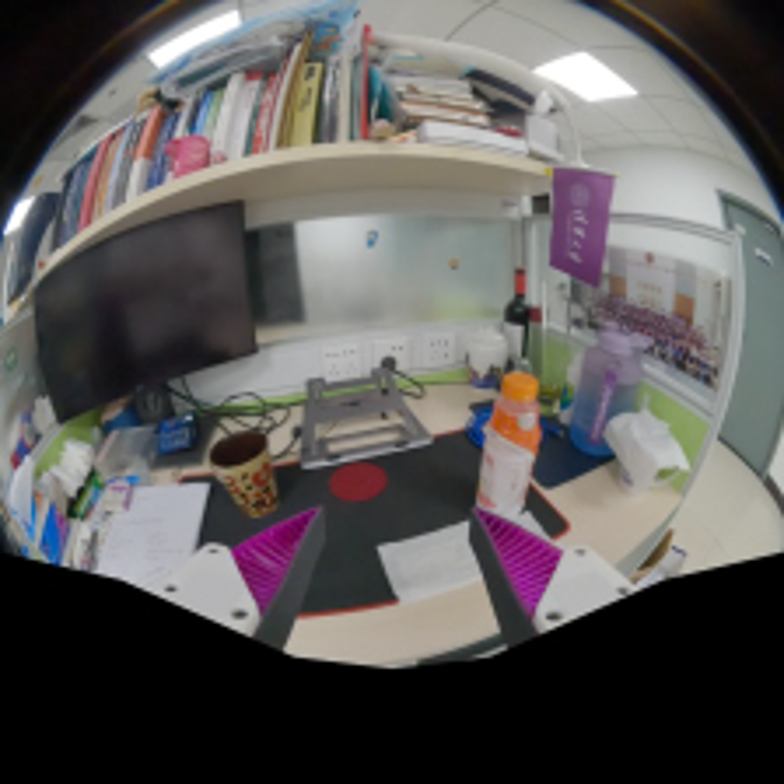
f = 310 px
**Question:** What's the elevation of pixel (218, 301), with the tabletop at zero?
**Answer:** approximately 272 millimeters

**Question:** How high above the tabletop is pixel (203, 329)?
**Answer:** approximately 227 millimeters

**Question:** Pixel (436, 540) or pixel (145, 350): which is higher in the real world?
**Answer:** pixel (145, 350)

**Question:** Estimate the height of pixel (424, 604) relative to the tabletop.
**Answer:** approximately 0 millimeters

